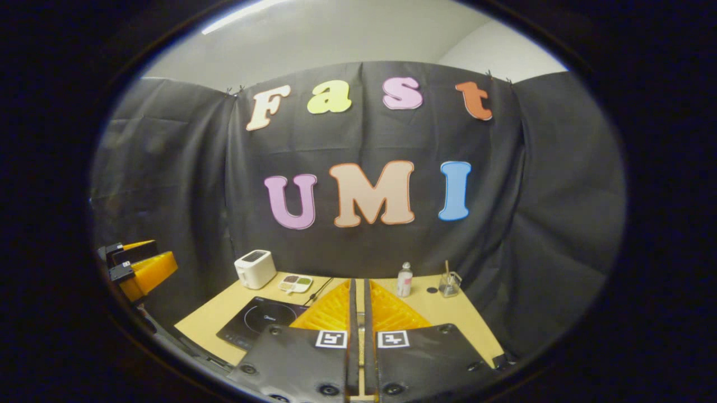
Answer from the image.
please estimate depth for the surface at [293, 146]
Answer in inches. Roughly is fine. 31 inches.
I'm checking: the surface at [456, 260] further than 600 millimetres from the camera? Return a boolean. True
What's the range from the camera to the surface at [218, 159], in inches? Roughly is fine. 31 inches.
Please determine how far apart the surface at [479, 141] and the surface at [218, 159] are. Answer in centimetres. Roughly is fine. 147 centimetres.
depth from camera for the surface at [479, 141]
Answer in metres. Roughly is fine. 0.73 metres.
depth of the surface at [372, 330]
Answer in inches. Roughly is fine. 3 inches.
